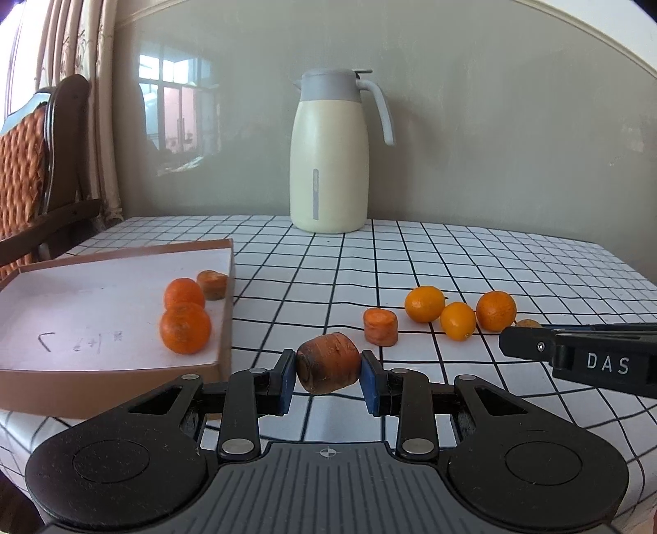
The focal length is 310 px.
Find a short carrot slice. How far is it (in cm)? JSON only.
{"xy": [382, 330], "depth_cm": 23.1}
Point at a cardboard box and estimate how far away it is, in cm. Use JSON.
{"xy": [81, 344], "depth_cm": 21.2}
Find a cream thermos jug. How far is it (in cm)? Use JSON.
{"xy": [329, 147], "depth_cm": 42.7}
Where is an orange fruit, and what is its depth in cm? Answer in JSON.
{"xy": [185, 325], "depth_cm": 20.6}
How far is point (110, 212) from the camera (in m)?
0.614
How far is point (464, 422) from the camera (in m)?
0.076
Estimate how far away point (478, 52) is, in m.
0.423
